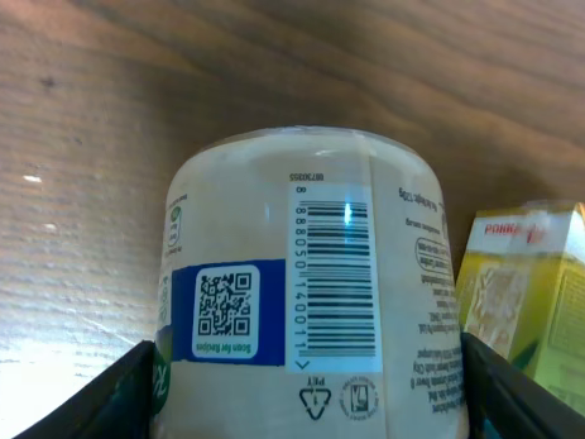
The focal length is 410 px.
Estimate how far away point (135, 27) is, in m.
0.158
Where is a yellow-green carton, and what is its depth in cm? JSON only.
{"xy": [552, 252], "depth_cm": 15.3}
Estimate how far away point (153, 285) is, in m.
0.155
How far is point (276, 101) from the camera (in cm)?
17.4
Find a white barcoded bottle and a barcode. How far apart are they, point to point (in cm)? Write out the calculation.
White barcoded bottle: pixel (308, 333), depth: about 6.6 cm
Barcode: pixel (334, 290), depth: about 6.8 cm
Offset in the image plane: about 0.8 cm
Depth offset = 6.8 - 6.6 = 0.2 cm
Straight-line distance = sqrt(offset in the image plane^2 + depth offset^2) = sqrt(0.8^2 + 0.2^2) = 0.8 cm
